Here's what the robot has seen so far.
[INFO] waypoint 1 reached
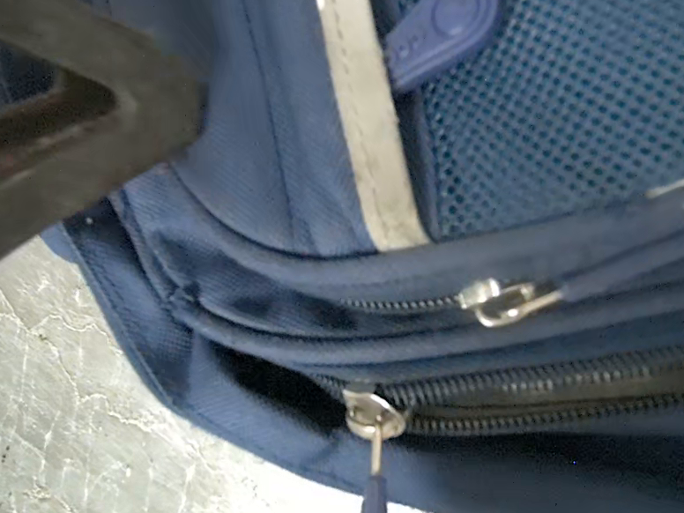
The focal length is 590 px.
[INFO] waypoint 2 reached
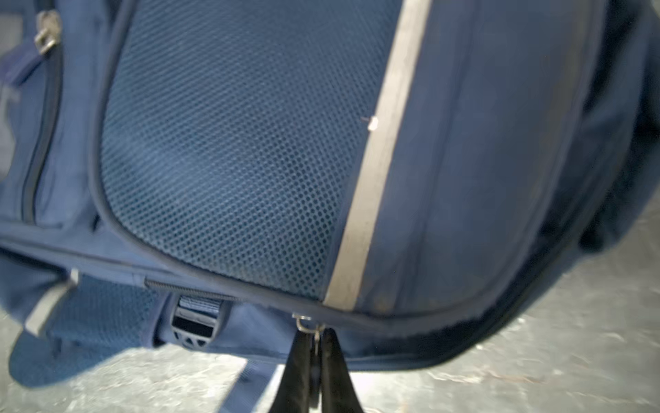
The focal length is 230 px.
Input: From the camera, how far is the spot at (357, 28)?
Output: around 79 mm
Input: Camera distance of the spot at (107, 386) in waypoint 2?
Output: around 197 mm
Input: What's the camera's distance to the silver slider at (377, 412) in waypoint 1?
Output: around 122 mm
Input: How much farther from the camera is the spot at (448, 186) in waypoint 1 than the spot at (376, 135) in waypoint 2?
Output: 23 mm
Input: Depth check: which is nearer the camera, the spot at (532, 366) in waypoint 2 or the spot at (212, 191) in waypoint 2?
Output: the spot at (212, 191) in waypoint 2
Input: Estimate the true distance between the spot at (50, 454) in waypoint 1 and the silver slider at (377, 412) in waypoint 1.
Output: around 203 mm
